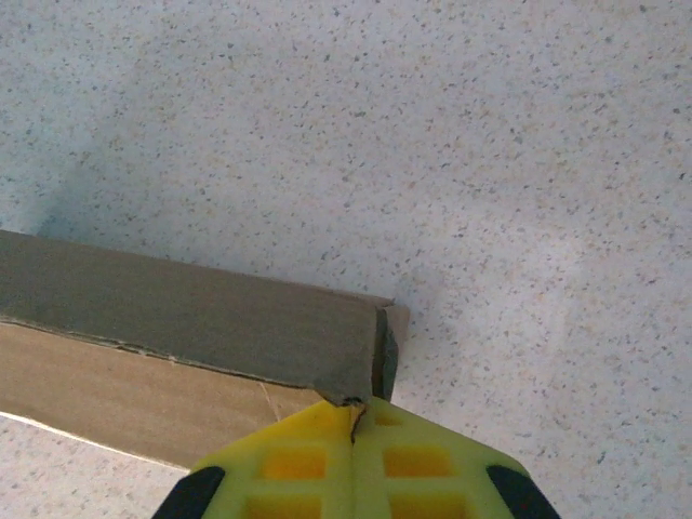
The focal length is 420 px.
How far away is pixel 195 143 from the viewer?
0.297m

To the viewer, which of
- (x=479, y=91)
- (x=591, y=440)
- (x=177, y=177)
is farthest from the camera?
(x=177, y=177)

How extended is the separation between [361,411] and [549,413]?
0.698 feet

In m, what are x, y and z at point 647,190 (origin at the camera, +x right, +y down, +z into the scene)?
(0.177, -0.043, 0.248)

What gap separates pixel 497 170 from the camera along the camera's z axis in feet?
0.861

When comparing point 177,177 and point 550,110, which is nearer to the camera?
point 550,110

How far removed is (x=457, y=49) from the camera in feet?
0.891

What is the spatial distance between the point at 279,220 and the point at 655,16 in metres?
0.262

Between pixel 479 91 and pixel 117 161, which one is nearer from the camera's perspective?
pixel 479 91

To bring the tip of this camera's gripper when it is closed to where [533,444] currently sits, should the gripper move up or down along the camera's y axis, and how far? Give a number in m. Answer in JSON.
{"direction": "down", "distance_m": 0.073}

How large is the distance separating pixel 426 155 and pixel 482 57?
0.072 metres

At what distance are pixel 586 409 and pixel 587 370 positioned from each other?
0.89 inches

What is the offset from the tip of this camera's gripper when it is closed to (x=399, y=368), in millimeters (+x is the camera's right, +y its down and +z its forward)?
(31, 31, 171)

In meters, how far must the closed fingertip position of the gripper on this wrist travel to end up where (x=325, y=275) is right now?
0.185

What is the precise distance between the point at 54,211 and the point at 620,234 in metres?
0.386

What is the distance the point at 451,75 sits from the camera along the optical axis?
27.1 centimetres

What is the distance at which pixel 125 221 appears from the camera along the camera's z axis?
0.302 m

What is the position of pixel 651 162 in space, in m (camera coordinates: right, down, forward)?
(0.180, -0.060, 0.248)

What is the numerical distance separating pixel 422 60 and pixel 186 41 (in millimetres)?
170

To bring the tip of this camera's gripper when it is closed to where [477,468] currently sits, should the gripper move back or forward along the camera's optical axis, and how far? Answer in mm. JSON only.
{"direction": "back", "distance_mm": 31}

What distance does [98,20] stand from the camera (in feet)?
1.040

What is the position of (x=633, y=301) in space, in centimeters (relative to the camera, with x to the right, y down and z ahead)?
(16.7, 2.2, 24.5)

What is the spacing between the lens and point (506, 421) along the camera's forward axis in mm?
252

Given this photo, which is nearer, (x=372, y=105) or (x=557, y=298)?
(x=557, y=298)

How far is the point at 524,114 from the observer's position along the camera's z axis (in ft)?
0.859

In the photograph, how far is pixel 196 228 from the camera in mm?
293

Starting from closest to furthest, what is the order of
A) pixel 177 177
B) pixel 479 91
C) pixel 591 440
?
pixel 591 440 < pixel 479 91 < pixel 177 177
